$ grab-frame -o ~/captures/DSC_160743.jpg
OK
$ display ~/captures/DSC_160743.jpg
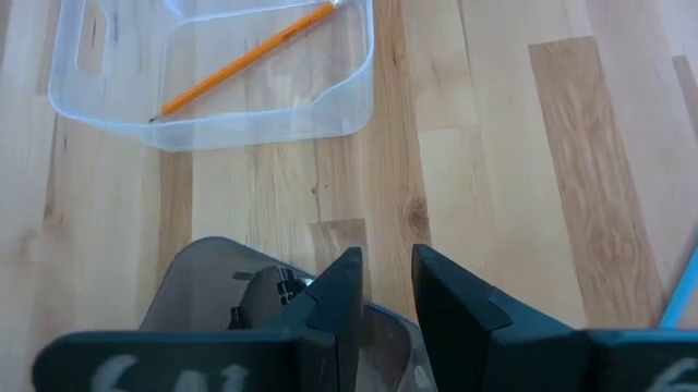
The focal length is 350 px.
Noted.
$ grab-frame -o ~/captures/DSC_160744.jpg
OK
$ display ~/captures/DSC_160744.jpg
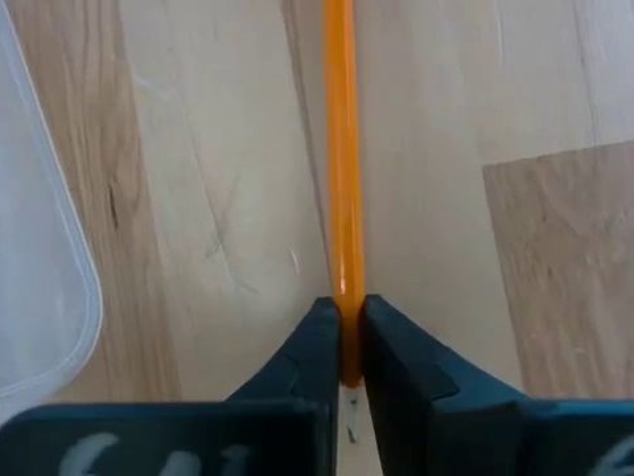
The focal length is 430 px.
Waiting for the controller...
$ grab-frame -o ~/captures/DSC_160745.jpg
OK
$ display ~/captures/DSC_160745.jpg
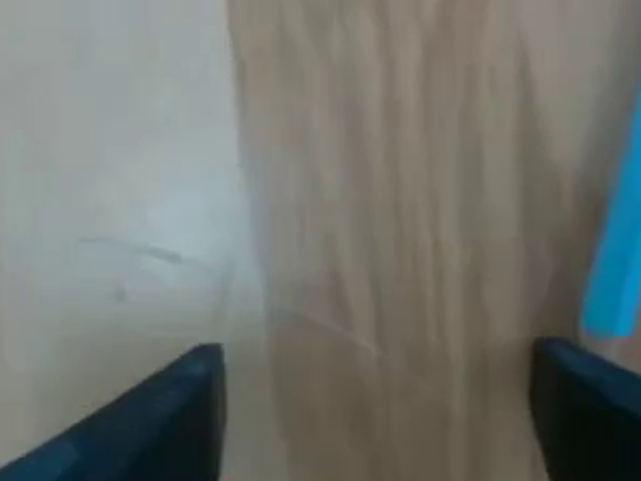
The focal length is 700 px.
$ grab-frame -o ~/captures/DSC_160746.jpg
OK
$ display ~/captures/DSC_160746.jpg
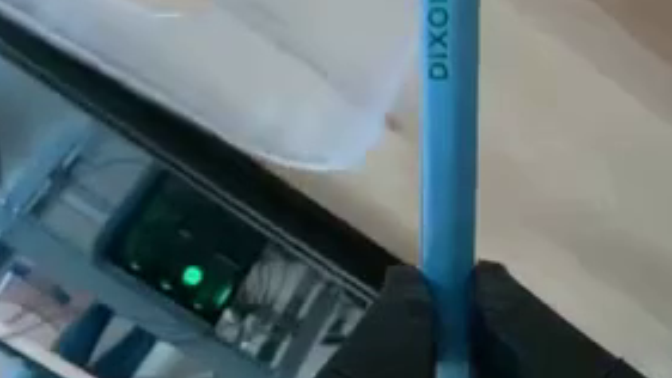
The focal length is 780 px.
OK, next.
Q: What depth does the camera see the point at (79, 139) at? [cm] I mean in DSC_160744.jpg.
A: 10.8 centimeters
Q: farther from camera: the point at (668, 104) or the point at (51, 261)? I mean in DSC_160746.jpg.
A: the point at (51, 261)
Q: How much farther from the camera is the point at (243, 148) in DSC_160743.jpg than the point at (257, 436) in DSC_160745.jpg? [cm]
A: 16.1 centimeters
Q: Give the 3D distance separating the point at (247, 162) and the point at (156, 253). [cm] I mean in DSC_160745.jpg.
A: 2.1 centimeters
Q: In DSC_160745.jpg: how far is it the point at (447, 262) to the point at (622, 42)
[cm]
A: 4.4 centimeters
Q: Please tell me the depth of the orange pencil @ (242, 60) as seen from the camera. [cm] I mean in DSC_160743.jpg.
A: 28.3 centimeters
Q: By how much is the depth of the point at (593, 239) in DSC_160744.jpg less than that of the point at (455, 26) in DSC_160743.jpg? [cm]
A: 16.7 centimeters
